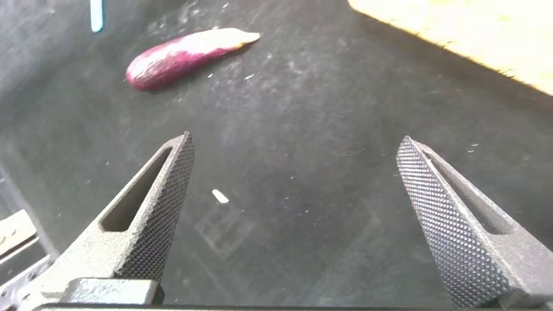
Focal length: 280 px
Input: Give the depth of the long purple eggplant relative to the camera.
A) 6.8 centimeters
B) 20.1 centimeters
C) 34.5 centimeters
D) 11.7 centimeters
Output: C)
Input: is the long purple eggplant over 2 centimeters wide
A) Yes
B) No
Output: A)
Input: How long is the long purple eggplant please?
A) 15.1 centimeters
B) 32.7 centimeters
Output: A)
